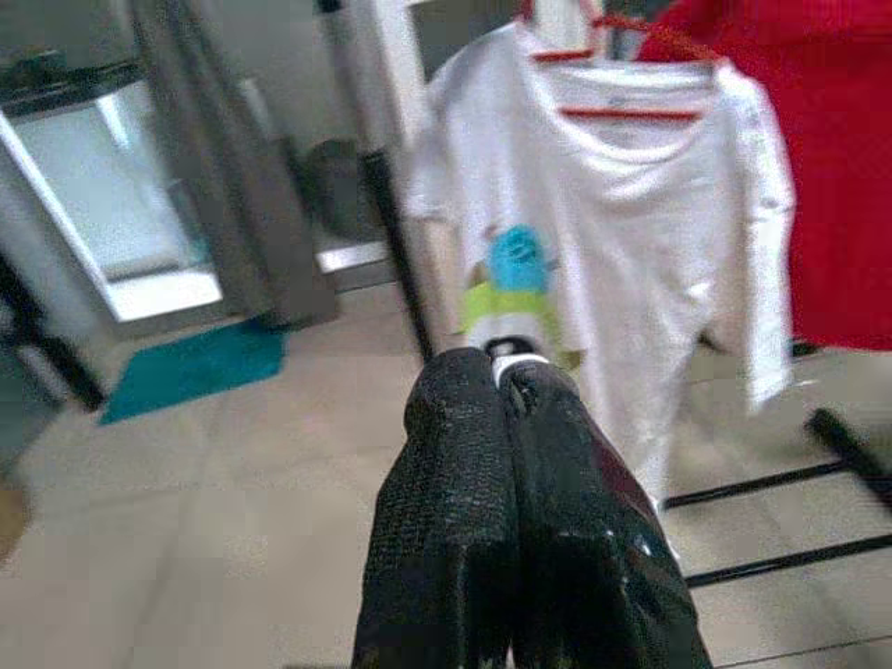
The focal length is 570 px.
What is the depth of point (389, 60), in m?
1.05
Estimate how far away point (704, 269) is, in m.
0.50
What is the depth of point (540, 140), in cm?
54.1
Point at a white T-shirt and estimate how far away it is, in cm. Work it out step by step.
Position in the image: (661, 219)
Opposite edges: (481, 38), (787, 382)
Apparent size = √((787 − 481)² + (382 − 38)²) = 460 px
Real size ≈ 41.7 cm
Depth = focal length × real size / apparent size = 570 × 41.7 / 460 = 51.7 cm
